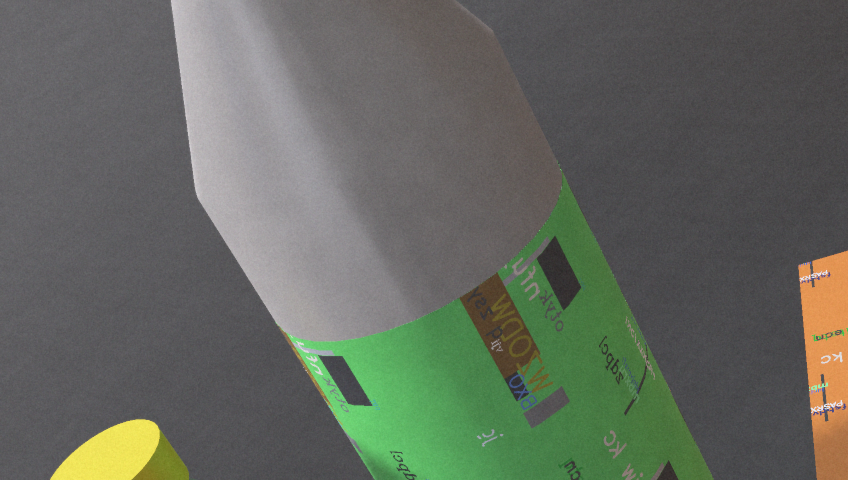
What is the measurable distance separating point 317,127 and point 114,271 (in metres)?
0.567

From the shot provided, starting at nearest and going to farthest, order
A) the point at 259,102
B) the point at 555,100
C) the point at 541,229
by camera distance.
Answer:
1. the point at 259,102
2. the point at 541,229
3. the point at 555,100

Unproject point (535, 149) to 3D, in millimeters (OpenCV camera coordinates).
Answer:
(25, -20, 320)

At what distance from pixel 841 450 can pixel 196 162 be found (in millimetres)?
212

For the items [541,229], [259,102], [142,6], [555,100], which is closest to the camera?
[259,102]

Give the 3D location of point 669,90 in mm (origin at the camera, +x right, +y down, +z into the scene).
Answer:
(118, -72, 700)

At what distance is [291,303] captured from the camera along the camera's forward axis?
317mm

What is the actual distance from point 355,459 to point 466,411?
24.7 cm

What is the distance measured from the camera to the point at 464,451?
32.6cm

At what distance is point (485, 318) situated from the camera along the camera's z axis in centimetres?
31.2

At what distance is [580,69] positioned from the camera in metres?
0.769

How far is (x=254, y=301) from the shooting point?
2.355 feet

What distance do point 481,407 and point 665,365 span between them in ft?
0.693

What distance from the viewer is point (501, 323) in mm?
314

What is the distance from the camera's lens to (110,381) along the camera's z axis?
718 millimetres

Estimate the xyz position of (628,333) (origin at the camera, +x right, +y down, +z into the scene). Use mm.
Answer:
(48, 22, 343)

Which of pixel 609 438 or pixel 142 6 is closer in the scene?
pixel 609 438

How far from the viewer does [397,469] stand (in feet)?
1.108

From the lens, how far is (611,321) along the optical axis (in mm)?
336

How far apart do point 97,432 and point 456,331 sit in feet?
1.334

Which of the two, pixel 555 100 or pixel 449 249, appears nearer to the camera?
pixel 449 249

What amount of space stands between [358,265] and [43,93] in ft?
3.326

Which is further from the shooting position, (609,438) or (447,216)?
(609,438)
